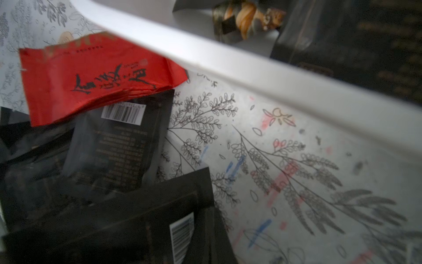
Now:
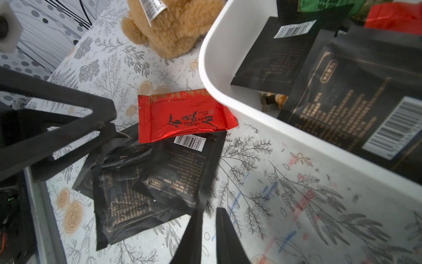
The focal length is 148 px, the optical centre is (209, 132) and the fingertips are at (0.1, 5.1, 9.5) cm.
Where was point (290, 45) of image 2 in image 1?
out of view
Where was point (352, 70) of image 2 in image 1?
out of view
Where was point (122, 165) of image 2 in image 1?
[35, 159]
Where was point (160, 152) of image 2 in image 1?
[85, 134]
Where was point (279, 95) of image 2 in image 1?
[243, 14]
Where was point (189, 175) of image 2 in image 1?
[125, 160]
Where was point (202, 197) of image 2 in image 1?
[148, 187]
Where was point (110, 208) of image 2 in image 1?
[28, 218]
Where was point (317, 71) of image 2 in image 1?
out of view
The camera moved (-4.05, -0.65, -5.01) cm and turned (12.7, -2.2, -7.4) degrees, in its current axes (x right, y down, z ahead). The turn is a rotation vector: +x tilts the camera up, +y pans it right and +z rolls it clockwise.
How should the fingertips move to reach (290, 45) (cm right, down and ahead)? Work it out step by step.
Same point in image 1: out of view, so can't triangulate
Depth ≈ 13.8 cm
Right of the camera ≈ 7.6 cm
Down from the camera ≈ -7.5 cm
Offset = (right, down, depth) − fingertips = (7.6, -7.5, 13.8) − (0.1, 5.1, 9.5) = (7.5, -12.6, 4.3) cm
Is that point where the fingertips would close? no
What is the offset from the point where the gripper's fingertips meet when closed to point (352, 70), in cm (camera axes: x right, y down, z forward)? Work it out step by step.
Same point in image 1: out of view, so can't triangulate
Depth ≈ 9.8 cm
Right of the camera ≈ 9.6 cm
Down from the camera ≈ -3.8 cm
Offset = (right, down, depth) − fingertips = (9.6, -3.8, 9.8) − (0.1, 5.1, 9.5) = (9.5, -8.9, 0.3) cm
Is that point where the fingertips would close? no
